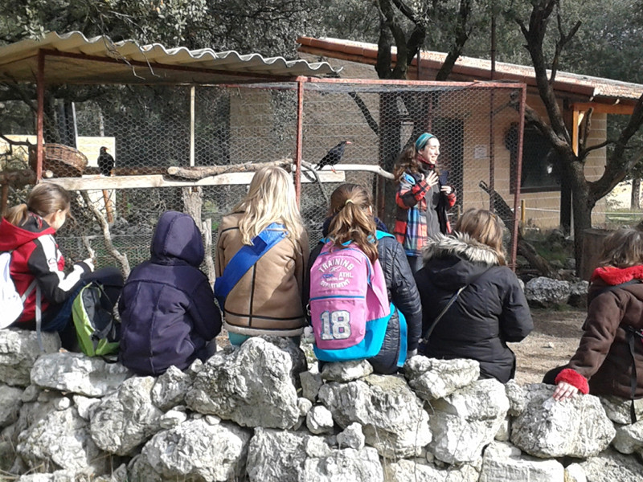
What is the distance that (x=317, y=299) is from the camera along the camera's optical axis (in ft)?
10.3

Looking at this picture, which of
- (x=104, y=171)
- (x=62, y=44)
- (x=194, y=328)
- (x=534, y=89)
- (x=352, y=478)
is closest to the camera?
(x=352, y=478)

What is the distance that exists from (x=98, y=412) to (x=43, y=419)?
34 cm

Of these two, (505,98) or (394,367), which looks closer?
(394,367)

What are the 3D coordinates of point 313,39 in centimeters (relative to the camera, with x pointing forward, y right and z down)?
(1252, -14, -367)

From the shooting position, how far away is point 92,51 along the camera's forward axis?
217 inches

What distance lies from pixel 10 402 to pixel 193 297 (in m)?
1.28

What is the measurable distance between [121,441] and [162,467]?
289mm

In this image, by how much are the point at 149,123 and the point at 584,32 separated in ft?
58.3

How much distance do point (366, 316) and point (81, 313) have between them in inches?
59.0

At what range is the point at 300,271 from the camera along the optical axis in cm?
346

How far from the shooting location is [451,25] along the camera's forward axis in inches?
348

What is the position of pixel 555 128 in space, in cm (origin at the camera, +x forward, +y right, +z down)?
(943, 322, -154)

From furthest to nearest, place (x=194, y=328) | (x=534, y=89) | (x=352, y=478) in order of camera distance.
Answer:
1. (x=534, y=89)
2. (x=194, y=328)
3. (x=352, y=478)

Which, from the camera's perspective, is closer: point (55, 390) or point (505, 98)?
point (55, 390)

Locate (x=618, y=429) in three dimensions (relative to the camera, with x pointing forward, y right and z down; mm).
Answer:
(3236, 1399, 888)

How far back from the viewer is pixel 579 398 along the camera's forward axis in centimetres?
313

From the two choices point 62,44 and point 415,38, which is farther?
point 415,38

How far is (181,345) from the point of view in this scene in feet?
11.2

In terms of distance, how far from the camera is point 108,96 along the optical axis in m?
10.9

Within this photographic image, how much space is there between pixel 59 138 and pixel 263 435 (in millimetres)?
7319

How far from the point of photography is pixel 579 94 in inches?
479

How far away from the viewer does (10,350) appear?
369 cm
